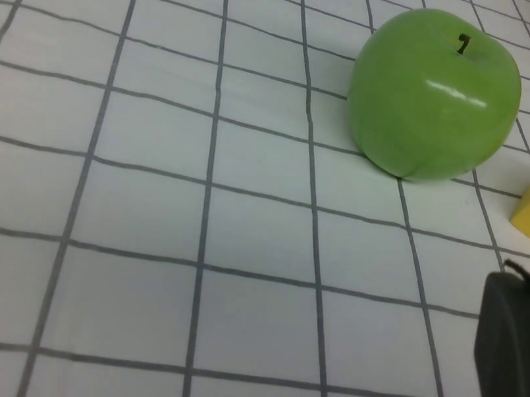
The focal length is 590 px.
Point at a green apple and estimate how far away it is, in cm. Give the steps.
Pixel: (433, 96)
Edge pixels: (389, 173), (471, 25)
Span in pixels = √((471 − 389)² + (173 − 25)²) = 169 px
Actual span ≈ 7.5 cm
Depth = focal length × actual span ÷ span in pixels = 590 × 7.5 ÷ 169 = 26.2 cm
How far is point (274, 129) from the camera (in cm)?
27.4
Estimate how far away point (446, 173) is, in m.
0.267
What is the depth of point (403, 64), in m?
0.246
